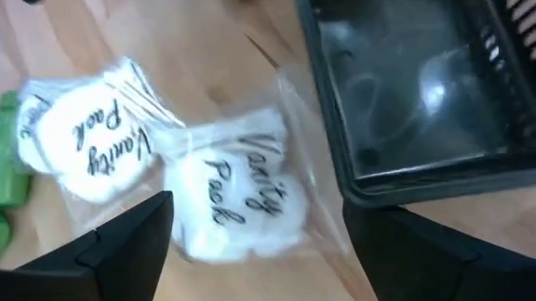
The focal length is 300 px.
Operator: Turn this picture through a half turn: is the green bottle @ x=6, y=181 then on the right or left of it? Answer in JSON.
Robot: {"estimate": "right"}
Operator: If we cropped this photo down to only its left half, would the part of the black basket @ x=421, y=53 still be in it? Answer in JSON.
Robot: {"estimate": "no"}
